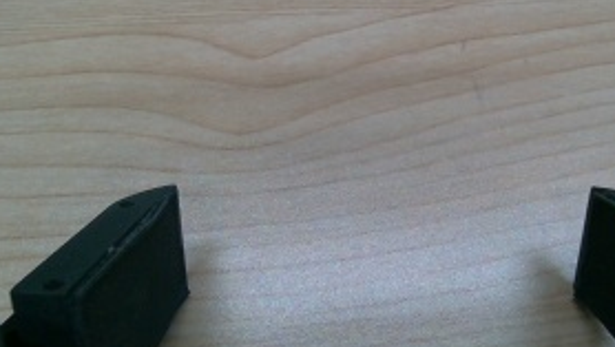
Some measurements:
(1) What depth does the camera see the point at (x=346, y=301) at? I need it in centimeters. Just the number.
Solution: 10.0
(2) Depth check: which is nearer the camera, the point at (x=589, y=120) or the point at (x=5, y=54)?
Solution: point at (x=589, y=120)
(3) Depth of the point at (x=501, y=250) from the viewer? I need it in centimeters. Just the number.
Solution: 10.3
